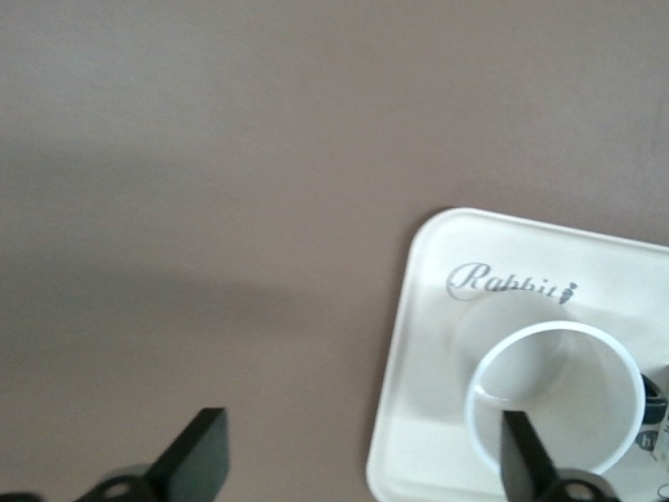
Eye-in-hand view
### the cup at pixel x=554, y=394 less than 500 mm from the end effector fingertips
Write 1 for yes and 0 for no.
1

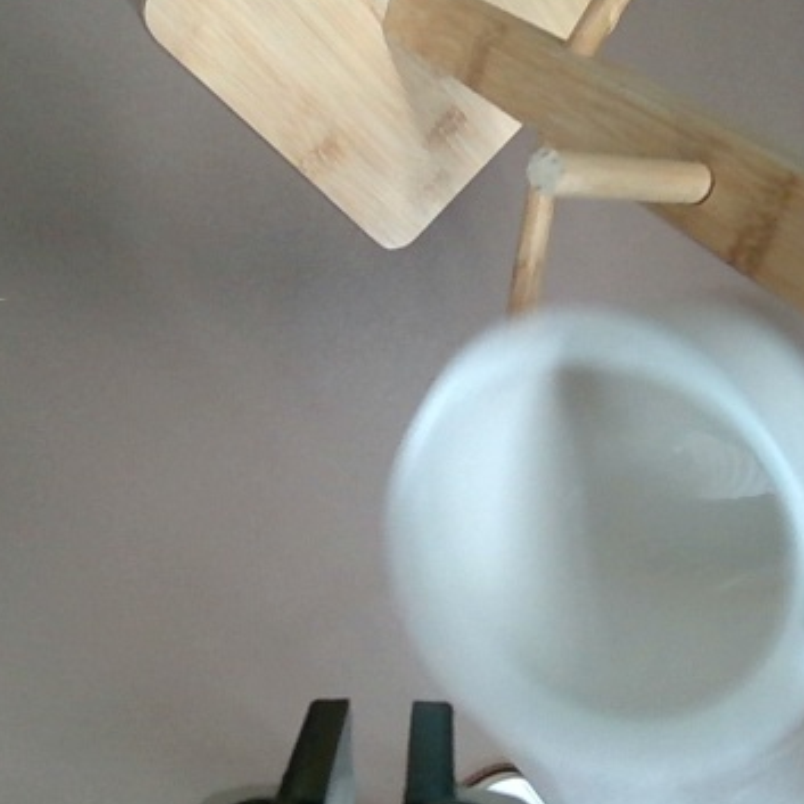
### the rack peg at pixel x=625, y=178 less than 100 mm from the end effector fingertips
Write 1 for yes and 0 for no.
0

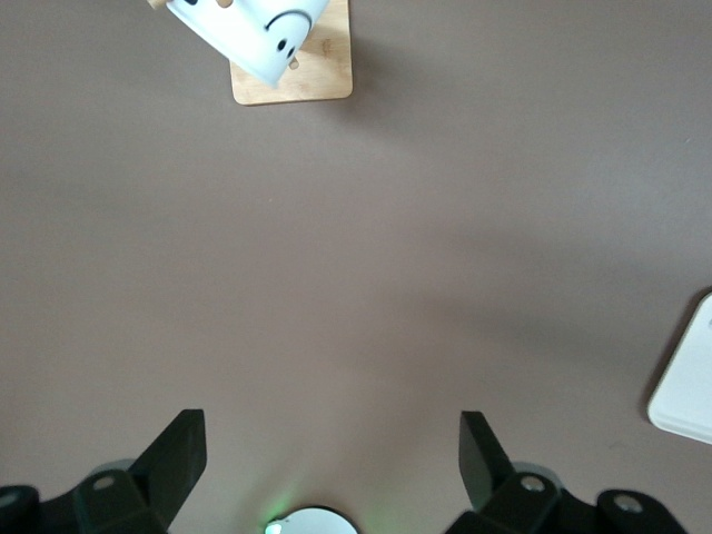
### the cup at pixel x=251, y=33 less than 390 mm from the end effector fingertips
Write 1 for yes and 0 for no.
1

